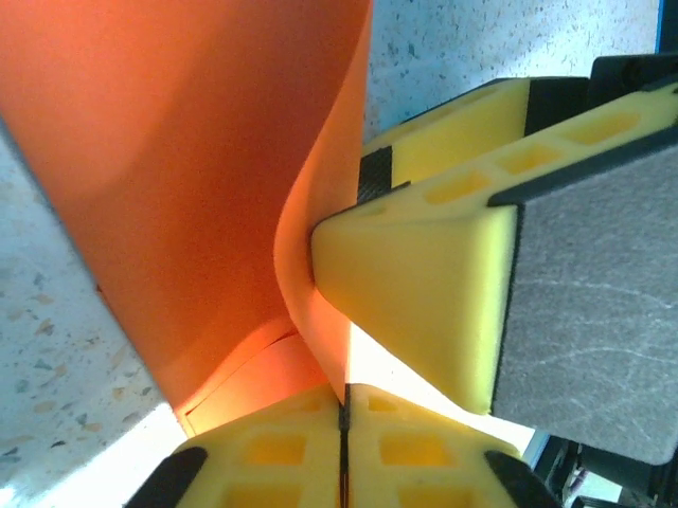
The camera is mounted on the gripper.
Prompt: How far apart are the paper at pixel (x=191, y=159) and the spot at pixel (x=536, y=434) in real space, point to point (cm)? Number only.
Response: 35.4

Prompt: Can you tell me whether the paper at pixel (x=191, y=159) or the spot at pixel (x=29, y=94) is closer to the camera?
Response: spot at pixel (x=29, y=94)

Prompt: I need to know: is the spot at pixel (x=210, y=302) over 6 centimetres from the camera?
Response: yes

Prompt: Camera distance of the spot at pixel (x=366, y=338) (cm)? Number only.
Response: 14.5

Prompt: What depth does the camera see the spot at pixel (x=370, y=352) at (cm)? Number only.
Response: 14.8

